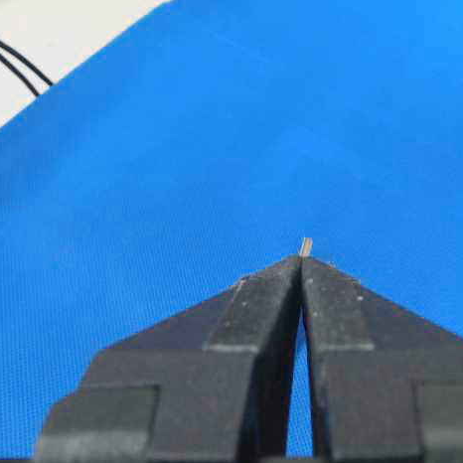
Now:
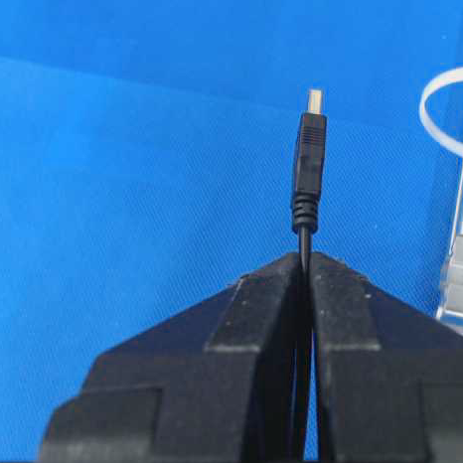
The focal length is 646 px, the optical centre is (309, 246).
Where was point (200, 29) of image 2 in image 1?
out of view
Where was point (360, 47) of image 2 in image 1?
out of view
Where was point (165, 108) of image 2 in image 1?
out of view
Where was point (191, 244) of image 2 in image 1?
out of view
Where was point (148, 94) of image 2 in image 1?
out of view
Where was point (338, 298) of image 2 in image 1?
on the gripper
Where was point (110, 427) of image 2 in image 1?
on the gripper
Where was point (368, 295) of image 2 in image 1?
on the gripper
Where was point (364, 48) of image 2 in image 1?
out of view
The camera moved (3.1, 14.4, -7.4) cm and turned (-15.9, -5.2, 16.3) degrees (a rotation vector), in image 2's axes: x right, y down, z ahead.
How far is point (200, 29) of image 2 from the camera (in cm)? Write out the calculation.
Same point in image 1: out of view, so can't triangulate
Depth ~ 30.9 cm
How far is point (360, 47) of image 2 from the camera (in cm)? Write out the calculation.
Same point in image 1: out of view, so can't triangulate
Depth ~ 29.9 cm
